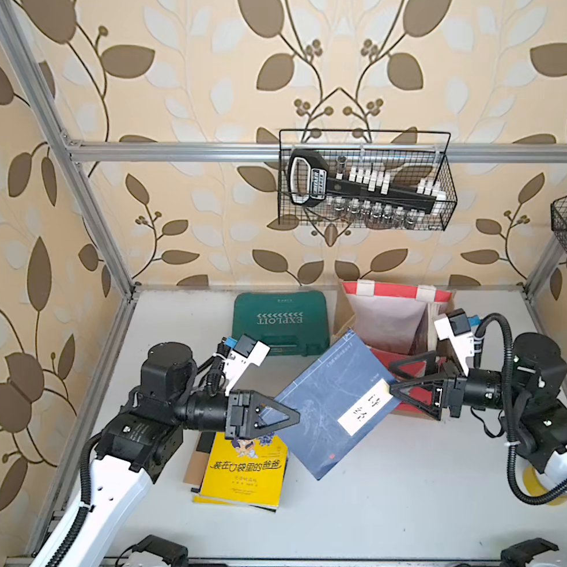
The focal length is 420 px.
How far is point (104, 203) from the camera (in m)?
1.054
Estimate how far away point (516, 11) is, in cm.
74.5
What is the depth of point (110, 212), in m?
1.080
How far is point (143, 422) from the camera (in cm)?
53.0
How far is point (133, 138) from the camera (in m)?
0.941
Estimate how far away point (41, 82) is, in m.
0.835
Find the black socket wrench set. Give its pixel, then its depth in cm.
(363, 190), 84.5 cm
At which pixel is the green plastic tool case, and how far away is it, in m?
(295, 322), 1.078 m
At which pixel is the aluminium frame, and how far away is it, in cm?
(78, 152), 92.4 cm
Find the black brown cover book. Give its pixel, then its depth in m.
(195, 472), 0.791 m
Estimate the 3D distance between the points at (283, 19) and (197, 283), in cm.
69.4
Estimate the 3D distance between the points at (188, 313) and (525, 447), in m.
0.887
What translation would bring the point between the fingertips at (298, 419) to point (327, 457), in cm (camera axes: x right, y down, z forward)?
4.2, 5.5, -0.2
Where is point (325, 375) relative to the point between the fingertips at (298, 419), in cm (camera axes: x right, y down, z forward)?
4.0, -6.2, 0.8
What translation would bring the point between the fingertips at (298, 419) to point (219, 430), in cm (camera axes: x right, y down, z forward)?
-10.7, 1.0, -2.6
